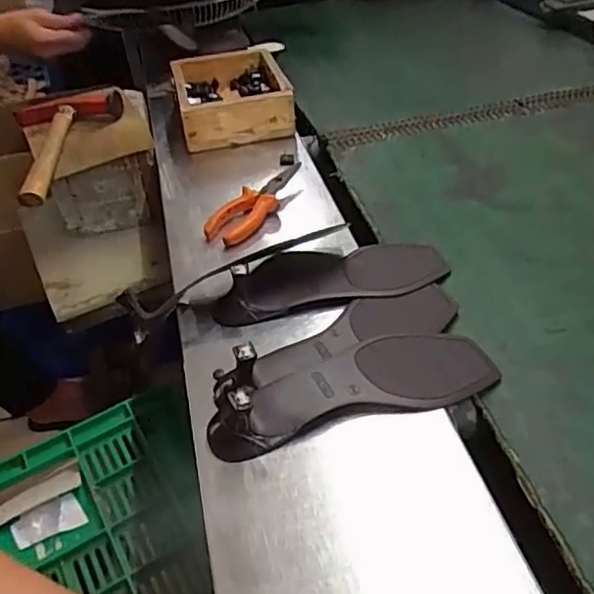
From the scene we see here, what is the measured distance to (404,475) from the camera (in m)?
0.444

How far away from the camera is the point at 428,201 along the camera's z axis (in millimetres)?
740

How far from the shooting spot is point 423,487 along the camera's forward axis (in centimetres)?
43.8

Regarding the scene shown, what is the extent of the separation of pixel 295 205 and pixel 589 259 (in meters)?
0.327

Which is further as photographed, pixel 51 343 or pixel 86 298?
pixel 51 343

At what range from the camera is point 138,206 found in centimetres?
91.0

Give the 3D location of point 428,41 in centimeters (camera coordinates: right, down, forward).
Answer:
(27.9, -54.5, 131.6)

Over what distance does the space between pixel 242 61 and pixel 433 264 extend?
1.644 feet

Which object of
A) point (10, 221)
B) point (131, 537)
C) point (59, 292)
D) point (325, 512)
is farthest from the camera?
point (10, 221)

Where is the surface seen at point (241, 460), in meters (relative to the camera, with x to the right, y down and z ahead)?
(-0.042, 0.124, 0.468)

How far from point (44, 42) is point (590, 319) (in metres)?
0.871

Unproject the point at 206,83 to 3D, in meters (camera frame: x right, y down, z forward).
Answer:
(-0.140, -0.330, 0.957)

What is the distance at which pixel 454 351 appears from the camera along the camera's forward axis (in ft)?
1.769

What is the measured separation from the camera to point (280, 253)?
662mm

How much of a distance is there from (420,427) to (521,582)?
5.12 inches

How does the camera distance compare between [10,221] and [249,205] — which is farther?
[10,221]

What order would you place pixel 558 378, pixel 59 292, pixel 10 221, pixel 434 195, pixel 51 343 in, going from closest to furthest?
pixel 558 378, pixel 434 195, pixel 59 292, pixel 10 221, pixel 51 343

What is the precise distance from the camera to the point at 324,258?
2.153 feet

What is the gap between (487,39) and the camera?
4.355 ft

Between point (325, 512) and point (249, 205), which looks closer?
point (325, 512)

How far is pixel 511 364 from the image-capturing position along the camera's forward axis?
1.790 feet

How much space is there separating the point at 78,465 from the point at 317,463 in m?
0.415

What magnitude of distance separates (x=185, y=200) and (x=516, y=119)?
0.486 metres
